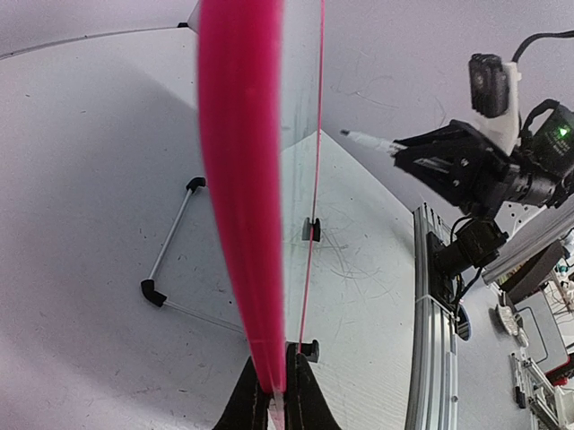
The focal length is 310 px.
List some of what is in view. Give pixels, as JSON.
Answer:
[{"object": "wire stand", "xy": [171, 231]}, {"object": "marker", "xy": [368, 138]}]

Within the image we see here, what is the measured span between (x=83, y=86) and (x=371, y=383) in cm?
51.4

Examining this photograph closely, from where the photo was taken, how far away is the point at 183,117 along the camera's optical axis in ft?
1.322

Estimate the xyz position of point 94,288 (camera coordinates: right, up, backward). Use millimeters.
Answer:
(-146, -62, -206)

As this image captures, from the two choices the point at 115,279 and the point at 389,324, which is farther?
the point at 389,324

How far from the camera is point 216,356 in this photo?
23.2 centimetres

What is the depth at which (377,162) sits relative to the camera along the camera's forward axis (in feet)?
2.208

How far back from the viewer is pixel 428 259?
542 millimetres

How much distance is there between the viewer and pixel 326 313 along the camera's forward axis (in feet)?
1.092

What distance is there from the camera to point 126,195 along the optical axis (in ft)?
0.901

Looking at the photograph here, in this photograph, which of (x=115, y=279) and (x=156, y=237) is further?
(x=156, y=237)

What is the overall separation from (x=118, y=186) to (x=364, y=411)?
0.349 metres

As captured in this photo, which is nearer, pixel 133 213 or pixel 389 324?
pixel 133 213

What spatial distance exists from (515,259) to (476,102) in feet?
2.109

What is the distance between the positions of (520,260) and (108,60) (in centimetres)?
100.4

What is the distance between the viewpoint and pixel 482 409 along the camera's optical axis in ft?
1.248

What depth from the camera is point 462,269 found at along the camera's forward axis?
1.683ft

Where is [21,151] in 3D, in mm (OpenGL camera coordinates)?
(-254, 57, -222)
